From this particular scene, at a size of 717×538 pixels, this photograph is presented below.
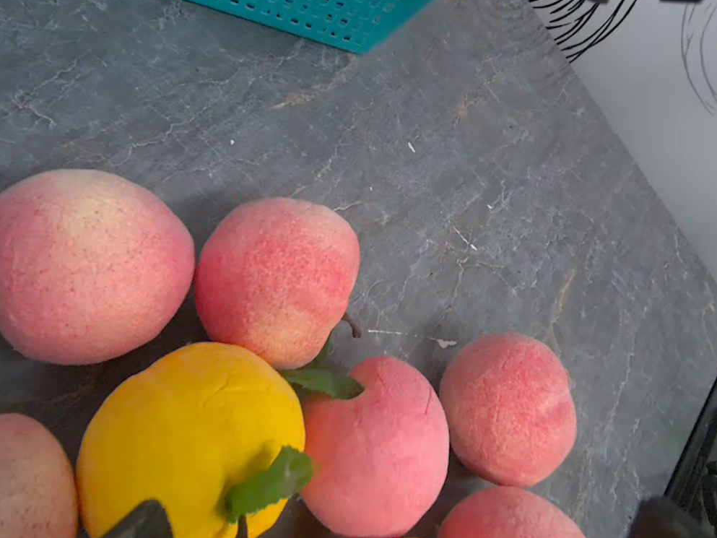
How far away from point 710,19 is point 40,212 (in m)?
0.663

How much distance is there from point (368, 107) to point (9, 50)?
0.728ft

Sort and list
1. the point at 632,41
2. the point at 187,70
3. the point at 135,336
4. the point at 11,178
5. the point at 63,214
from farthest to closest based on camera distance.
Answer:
the point at 632,41
the point at 187,70
the point at 11,178
the point at 135,336
the point at 63,214

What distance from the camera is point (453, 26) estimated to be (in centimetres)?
48.7

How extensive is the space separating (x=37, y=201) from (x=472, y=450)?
0.226 m

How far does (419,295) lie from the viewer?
0.330 meters

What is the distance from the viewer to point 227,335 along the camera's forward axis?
0.220 meters

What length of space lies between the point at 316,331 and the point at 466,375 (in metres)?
0.096

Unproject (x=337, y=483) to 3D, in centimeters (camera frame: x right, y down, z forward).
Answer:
(-0.7, 8.2, 20.4)

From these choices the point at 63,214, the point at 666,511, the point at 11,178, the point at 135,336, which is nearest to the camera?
the point at 666,511

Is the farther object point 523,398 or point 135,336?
point 523,398

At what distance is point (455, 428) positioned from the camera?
271mm

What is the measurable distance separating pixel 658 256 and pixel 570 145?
152 millimetres

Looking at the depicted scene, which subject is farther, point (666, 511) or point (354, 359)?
point (354, 359)

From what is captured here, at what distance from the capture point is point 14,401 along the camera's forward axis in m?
0.213

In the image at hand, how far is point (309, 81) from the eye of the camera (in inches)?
14.14

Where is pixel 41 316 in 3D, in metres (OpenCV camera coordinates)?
(-0.108, 0.015, 0.178)

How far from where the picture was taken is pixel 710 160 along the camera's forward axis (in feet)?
1.831

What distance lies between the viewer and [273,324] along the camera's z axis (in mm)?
213

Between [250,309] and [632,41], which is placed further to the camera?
[632,41]

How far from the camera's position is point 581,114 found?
54.9 cm

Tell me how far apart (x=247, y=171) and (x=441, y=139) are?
0.589ft

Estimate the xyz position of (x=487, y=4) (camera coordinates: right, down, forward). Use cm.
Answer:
(15.2, -28.8, 53.9)
